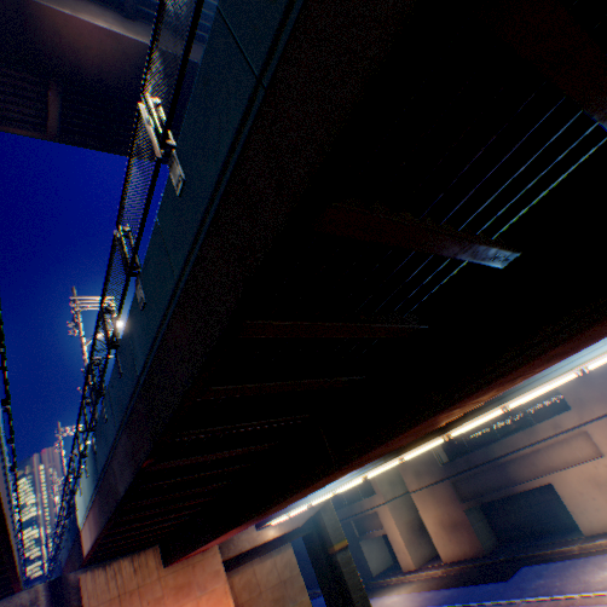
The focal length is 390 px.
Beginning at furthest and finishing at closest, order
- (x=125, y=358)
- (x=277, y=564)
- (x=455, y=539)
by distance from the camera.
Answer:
(x=455, y=539), (x=277, y=564), (x=125, y=358)

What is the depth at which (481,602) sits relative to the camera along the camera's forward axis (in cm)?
1887

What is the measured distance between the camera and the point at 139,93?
15.5 metres

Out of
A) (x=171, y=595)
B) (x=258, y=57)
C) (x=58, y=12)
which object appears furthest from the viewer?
(x=171, y=595)

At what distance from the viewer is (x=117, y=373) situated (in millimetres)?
8623

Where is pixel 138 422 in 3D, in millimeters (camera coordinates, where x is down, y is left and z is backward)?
(2389, 3255, -7526)

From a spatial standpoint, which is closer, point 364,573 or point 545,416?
point 545,416

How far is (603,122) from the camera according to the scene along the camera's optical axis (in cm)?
352

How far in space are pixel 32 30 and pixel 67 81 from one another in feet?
5.22

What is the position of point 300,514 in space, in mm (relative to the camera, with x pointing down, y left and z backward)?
(13580, 182, -23637)

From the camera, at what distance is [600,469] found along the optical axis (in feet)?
70.8

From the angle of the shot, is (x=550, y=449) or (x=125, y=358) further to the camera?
(x=550, y=449)

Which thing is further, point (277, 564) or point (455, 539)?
point (455, 539)

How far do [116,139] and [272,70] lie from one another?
1779cm

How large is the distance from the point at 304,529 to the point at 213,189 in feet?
85.4

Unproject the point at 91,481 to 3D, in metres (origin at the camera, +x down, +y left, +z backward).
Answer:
(6.09, 7.17, -12.74)

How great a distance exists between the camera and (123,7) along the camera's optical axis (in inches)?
578

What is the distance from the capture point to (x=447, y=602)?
2147 centimetres

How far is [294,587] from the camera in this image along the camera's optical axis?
2314 cm

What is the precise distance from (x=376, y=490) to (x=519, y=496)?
1259 centimetres

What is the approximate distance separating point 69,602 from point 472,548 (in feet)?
87.2

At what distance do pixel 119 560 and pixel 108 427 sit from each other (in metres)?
12.7

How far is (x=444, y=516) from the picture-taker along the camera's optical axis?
2972 cm
